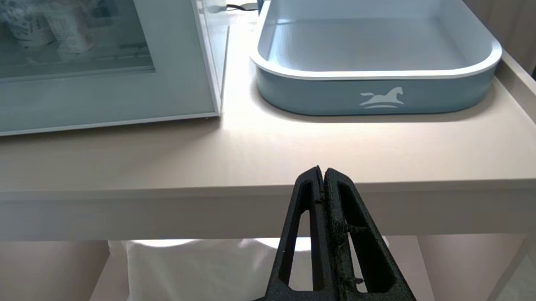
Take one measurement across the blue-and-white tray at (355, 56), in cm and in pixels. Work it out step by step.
Physical span ≈ 32.4 cm
Endpoints: (250, 56), (501, 56)
Span in the image = 501 − 250 = 251 px
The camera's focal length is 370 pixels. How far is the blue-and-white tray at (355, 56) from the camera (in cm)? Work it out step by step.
Distance from the camera = focal length × physical span / span in the image = 370 × 32.4 / 251 = 47.8 cm
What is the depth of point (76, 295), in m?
0.82
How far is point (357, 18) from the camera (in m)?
0.70
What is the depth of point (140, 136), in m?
0.47
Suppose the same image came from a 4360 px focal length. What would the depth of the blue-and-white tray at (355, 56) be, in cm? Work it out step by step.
Distance from the camera = focal length × physical span / span in the image = 4360 × 32.4 / 251 = 562.8 cm
